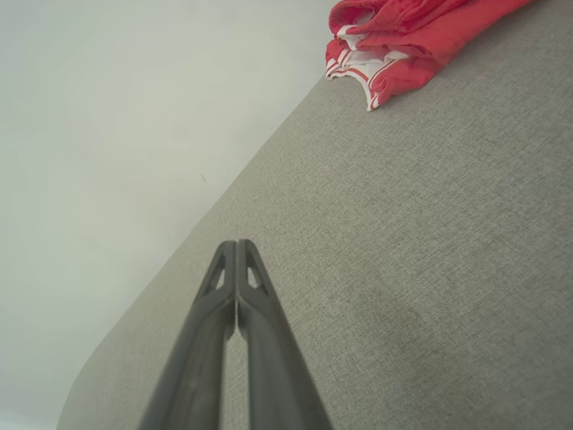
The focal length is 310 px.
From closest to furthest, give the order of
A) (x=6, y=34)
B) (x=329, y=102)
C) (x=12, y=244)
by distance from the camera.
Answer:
(x=329, y=102) < (x=6, y=34) < (x=12, y=244)

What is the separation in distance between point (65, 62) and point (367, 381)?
611 mm

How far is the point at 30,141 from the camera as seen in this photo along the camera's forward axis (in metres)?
0.51

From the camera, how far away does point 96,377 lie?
1.454ft

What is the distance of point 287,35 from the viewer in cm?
52.5

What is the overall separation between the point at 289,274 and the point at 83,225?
0.57 meters

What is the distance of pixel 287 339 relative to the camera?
6.8cm

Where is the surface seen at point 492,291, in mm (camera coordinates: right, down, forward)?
(93, 35, 150)

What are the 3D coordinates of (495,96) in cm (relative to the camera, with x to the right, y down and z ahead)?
(12.6, -7.2, 19.9)

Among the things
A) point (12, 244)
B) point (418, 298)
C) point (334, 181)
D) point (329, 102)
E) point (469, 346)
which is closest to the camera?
point (469, 346)

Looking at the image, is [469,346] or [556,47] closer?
[469,346]

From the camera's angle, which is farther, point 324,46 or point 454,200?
point 324,46

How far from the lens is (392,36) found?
0.24m

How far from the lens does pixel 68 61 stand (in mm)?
462

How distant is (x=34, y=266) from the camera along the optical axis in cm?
63.2

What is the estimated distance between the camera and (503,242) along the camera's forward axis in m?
0.16

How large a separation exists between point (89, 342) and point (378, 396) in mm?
897

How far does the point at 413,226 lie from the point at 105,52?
21.33 inches

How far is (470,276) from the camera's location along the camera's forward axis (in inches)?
6.26

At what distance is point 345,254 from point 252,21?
46.0 centimetres

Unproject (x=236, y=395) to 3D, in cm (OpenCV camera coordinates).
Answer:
(-3.7, 13.2, 21.9)

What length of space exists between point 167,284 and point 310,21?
19.15 inches
